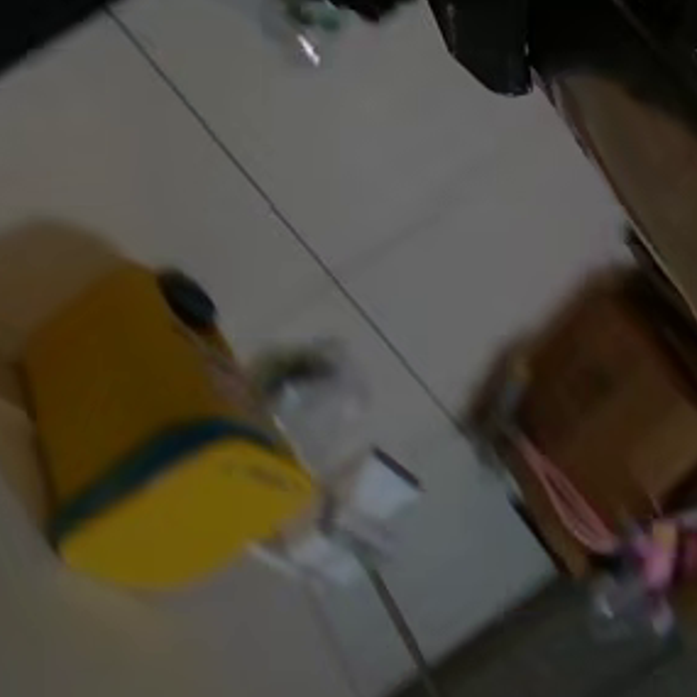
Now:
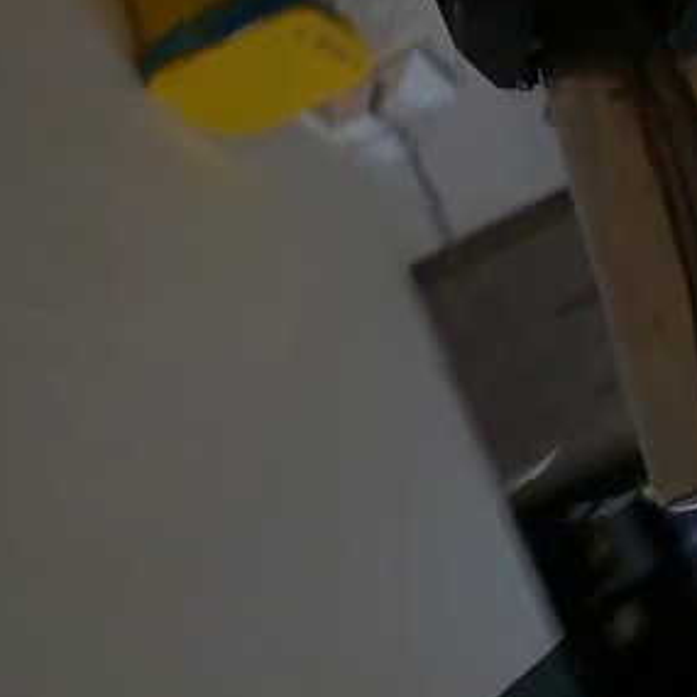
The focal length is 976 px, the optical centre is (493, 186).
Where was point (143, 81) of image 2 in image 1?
[53, 548]
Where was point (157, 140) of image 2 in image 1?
[68, 616]
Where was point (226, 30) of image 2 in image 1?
[147, 476]
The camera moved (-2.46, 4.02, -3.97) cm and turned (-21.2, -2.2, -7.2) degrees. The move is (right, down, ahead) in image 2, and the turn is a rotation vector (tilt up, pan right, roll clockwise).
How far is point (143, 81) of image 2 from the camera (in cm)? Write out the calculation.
In image 1: (53, 548)
Lens distortion: small
With the camera's turn undone = (53, 548) rotated by (21.2, 2.2, 7.2) degrees = (102, 119)
Disparity in x = 102 - 143 = -41 px
Pixels from centre = 102 - 493 = -391 px
Depth = (focal length × move right - pixels from centre × move ahead) / disparity = (976 × (-2.46) - (-391) × (-3.97)) / (-41) = (-2400.96 - 1552.27) / (-41) = -3953.23 / (-41) = 96.4 cm
